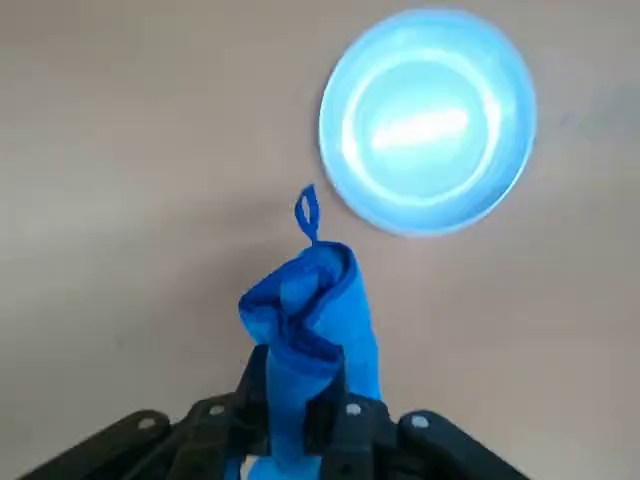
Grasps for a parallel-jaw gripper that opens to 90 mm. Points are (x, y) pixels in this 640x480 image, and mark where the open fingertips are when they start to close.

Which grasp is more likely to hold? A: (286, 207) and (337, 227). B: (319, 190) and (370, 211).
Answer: A

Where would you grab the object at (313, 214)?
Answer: [[289, 208], [334, 221]]

